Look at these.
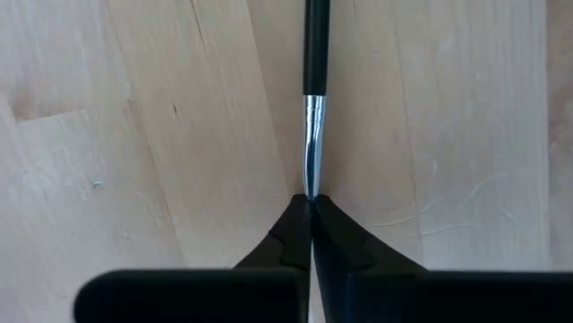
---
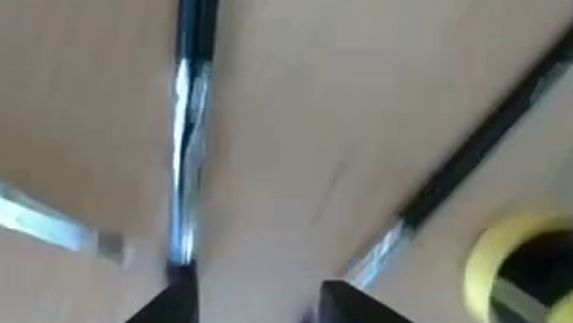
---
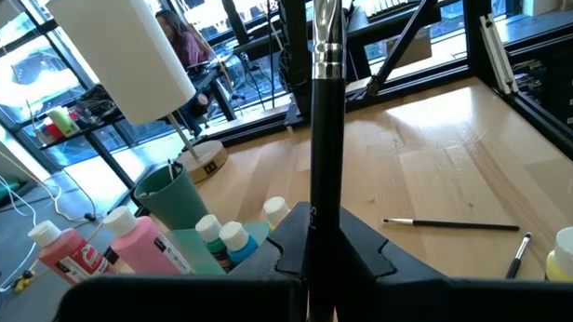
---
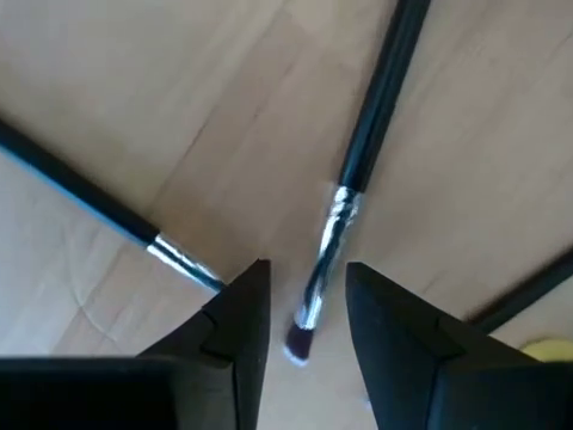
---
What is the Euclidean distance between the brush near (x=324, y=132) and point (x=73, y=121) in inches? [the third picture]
111.7
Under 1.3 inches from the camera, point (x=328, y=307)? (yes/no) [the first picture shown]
no
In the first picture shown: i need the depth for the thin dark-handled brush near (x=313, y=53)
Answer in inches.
3.3
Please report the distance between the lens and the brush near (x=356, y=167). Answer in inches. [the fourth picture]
4.0
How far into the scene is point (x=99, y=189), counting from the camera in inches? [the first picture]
4.0
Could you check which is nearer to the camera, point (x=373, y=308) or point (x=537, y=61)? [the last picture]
point (x=373, y=308)
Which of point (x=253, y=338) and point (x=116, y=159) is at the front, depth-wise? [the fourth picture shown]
point (x=253, y=338)
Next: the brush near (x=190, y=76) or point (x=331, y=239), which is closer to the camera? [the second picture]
brush near (x=190, y=76)
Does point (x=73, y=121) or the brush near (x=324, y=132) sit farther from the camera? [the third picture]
point (x=73, y=121)
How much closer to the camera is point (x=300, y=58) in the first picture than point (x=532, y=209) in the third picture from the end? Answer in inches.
3.2
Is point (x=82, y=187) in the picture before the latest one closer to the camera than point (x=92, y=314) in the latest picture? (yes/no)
no
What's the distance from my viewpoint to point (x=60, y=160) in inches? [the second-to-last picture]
157.8
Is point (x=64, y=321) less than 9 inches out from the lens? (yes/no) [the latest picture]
yes
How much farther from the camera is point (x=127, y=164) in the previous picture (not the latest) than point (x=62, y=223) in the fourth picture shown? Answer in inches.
146.2
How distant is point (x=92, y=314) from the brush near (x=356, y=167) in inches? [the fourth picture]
3.2
